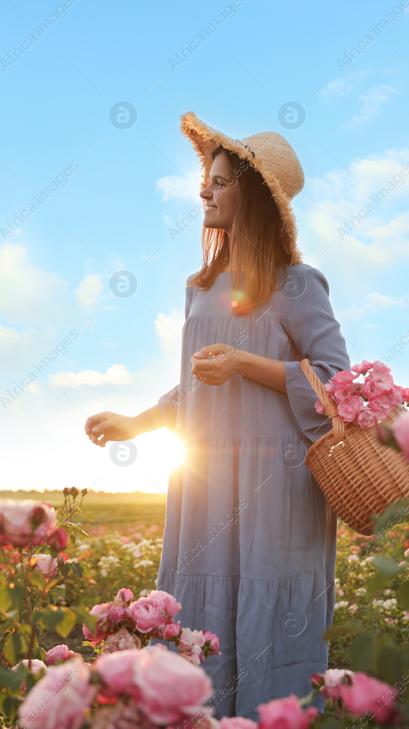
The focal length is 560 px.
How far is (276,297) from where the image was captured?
2.06 metres

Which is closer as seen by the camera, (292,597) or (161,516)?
(292,597)

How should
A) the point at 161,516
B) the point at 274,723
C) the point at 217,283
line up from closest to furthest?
the point at 274,723 < the point at 217,283 < the point at 161,516

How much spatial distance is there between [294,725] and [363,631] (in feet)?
0.66

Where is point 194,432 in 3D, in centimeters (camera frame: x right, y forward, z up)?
(-4, 202, -24)

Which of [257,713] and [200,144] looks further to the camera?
[200,144]

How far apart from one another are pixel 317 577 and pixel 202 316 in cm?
102

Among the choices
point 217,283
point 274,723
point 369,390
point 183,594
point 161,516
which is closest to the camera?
point 274,723

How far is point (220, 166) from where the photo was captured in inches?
85.9

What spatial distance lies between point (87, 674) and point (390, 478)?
1.00m

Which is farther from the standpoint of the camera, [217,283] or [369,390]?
[217,283]

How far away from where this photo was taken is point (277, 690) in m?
1.73

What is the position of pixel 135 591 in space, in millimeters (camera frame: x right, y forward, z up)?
(-584, 4770, -1919)

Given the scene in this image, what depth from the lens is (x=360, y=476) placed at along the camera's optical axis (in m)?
1.50

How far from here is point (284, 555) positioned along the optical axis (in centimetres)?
183

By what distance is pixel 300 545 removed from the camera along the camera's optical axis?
1864 mm

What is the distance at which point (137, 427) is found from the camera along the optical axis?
7.43 feet

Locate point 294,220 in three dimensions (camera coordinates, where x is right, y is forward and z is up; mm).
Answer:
(344, 2147, 549)

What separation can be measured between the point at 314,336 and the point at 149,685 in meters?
1.52

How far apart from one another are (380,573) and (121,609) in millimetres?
579

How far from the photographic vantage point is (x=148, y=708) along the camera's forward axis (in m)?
0.62

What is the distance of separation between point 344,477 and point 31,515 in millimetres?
894

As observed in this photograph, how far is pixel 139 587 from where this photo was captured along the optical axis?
15.9ft
